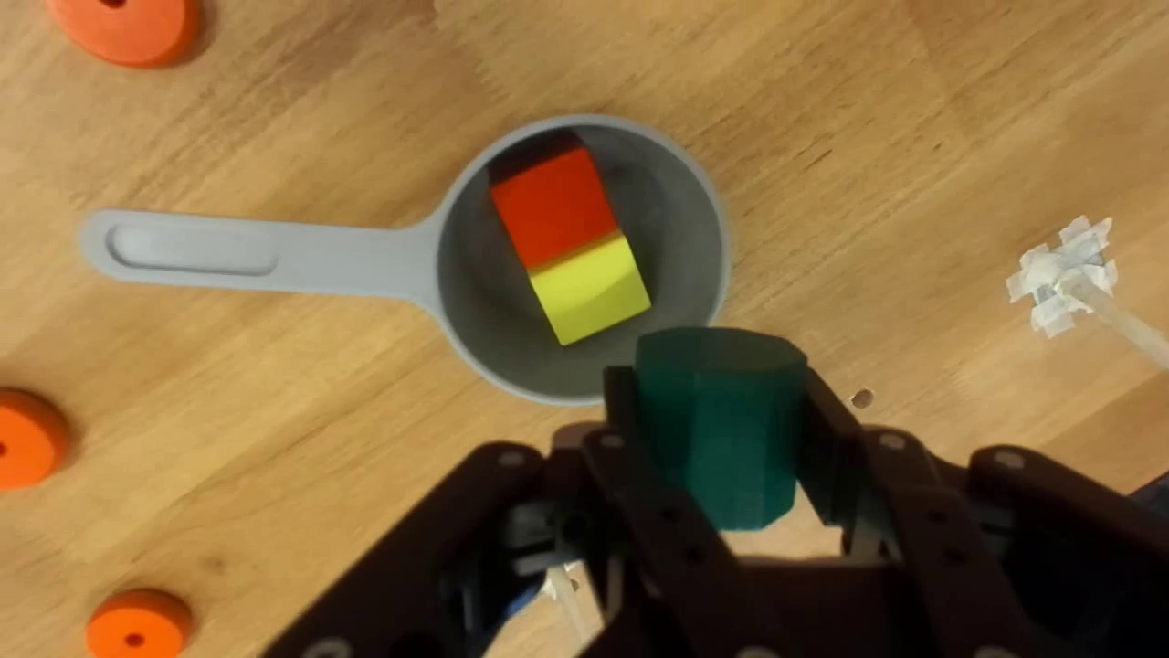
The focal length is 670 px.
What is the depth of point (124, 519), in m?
0.260
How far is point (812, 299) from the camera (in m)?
0.271
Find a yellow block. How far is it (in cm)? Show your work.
Position in the image: (590, 289)
Edge pixels: (545, 311), (637, 269)
Apparent span = √((637 - 545)² + (311 - 269)²) = 101 px
Real span ≈ 3.3 cm
Distance = focal length × real span / apparent span = 670 × 3.3 / 101 = 21.9 cm
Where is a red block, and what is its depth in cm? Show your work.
Position in the image: (550, 199)
Edge pixels: (528, 149), (574, 250)
Apparent span = √((574 - 528)² + (250 - 149)²) = 111 px
Real span ≈ 3.4 cm
Distance = focal length × real span / apparent span = 670 × 3.4 / 111 = 20.5 cm
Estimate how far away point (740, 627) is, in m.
0.073
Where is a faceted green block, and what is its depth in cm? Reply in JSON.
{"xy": [720, 376], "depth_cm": 14.3}
